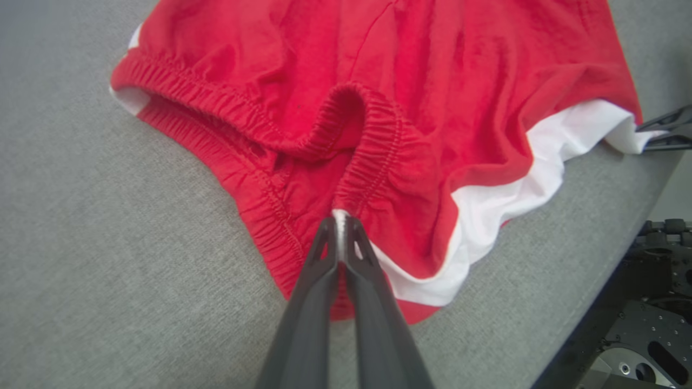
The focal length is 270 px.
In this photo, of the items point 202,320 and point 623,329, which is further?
point 623,329

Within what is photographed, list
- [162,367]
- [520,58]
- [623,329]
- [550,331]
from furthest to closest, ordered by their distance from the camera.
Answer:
1. [623,329]
2. [520,58]
3. [550,331]
4. [162,367]

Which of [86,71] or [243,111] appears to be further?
[86,71]

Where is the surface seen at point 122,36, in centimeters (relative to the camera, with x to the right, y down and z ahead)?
(-15.5, -11.9, 17.4)

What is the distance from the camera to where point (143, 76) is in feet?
0.40

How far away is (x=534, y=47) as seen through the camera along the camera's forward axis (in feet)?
0.53

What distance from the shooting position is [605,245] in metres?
0.14

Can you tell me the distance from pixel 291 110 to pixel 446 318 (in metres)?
0.13

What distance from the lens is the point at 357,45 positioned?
0.15 meters

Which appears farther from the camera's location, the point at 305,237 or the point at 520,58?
the point at 520,58

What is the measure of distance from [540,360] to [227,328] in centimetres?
15.1

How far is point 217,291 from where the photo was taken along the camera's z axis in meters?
0.12

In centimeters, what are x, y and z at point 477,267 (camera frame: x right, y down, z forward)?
(6.6, 3.0, 13.4)

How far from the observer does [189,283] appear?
12.0 centimetres

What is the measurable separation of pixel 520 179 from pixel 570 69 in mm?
75

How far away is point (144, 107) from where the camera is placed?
0.449ft

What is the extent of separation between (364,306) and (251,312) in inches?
2.84

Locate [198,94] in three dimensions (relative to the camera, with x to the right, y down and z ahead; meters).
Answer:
(-0.070, -0.053, 0.122)

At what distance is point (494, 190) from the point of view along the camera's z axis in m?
0.13

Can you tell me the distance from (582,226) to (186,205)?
21.5 centimetres

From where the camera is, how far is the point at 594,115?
5.68 inches

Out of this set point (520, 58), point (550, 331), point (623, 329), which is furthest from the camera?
point (623, 329)

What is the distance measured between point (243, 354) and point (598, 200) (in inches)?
8.25
